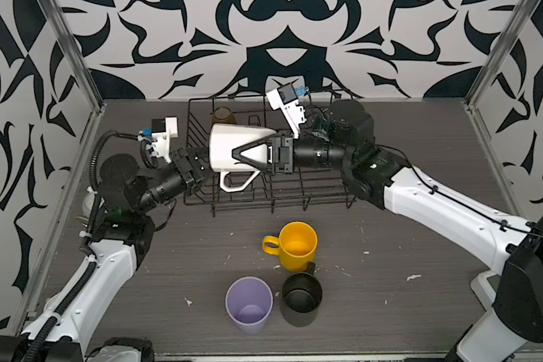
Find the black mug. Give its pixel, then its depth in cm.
(302, 294), 85.4 cm
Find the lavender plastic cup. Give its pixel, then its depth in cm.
(249, 299), 73.5 cm
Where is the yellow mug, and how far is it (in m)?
(295, 244), 0.918 m
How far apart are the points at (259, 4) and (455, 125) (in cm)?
71.6
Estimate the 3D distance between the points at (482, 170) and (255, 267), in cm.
70.1
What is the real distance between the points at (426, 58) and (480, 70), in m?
0.185
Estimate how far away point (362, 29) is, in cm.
109.2
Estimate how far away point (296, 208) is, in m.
0.993
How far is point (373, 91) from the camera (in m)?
1.257
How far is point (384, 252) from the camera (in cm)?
92.1
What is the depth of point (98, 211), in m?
0.625
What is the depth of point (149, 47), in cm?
114.1
